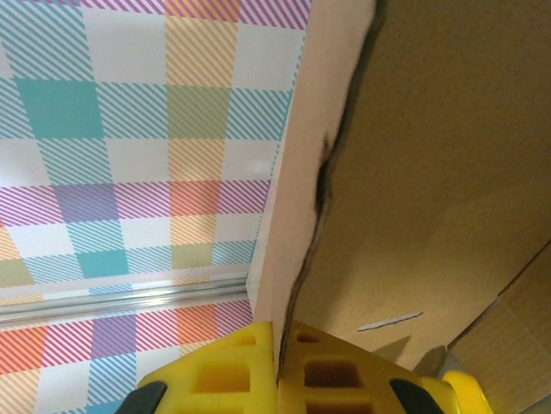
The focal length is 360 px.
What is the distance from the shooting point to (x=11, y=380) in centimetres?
66.0

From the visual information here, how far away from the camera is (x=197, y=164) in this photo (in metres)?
0.582

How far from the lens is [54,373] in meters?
0.681

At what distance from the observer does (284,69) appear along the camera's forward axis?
492mm

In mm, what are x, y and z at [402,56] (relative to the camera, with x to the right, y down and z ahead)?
(36, -42, 100)

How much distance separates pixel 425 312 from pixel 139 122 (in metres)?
0.448

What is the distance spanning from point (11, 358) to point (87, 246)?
0.278 meters

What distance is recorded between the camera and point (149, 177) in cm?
57.6

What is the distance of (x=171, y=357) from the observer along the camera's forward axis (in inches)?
30.22

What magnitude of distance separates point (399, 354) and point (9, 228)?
63.8cm

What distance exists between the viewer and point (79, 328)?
749mm

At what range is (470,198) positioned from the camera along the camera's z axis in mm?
147

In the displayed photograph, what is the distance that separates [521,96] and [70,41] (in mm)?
456

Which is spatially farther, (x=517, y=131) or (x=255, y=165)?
(x=255, y=165)

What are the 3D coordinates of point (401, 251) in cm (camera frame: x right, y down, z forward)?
(5.4, 1.9, 15.4)

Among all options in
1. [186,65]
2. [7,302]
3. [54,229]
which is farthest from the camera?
[7,302]

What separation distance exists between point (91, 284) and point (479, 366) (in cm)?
74.2

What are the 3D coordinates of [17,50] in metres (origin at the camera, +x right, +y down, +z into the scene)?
(-0.294, -0.179, 0.398)

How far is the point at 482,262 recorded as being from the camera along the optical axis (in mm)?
181

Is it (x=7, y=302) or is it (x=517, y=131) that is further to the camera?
(x=7, y=302)

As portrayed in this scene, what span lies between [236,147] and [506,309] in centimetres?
44.5

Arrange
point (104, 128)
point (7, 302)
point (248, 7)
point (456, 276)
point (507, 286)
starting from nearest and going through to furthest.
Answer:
point (456, 276), point (507, 286), point (248, 7), point (104, 128), point (7, 302)
